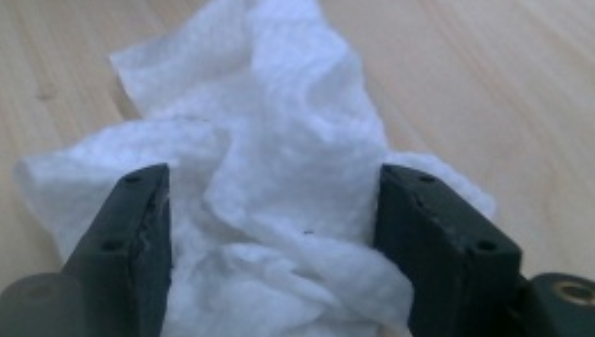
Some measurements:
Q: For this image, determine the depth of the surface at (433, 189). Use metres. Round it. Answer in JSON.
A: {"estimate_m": 0.09}
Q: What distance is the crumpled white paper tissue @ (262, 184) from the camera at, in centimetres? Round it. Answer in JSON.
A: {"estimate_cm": 9}
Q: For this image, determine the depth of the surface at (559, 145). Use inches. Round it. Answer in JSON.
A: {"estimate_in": 6}
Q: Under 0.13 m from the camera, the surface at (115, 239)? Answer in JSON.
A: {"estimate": true}
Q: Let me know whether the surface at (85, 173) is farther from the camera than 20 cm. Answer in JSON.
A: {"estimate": false}
